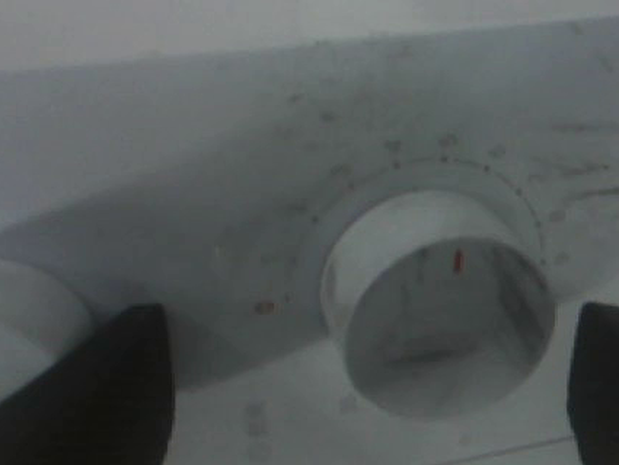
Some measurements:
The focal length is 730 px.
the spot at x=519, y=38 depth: 116 millimeters
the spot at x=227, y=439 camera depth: 141 millimeters
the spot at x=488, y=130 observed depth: 121 millimeters
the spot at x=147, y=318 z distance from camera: 116 millimeters
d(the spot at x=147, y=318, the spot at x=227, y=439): 37 millimeters
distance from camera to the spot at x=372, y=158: 120 millimeters
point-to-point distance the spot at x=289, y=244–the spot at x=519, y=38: 52 millimeters
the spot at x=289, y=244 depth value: 124 millimeters
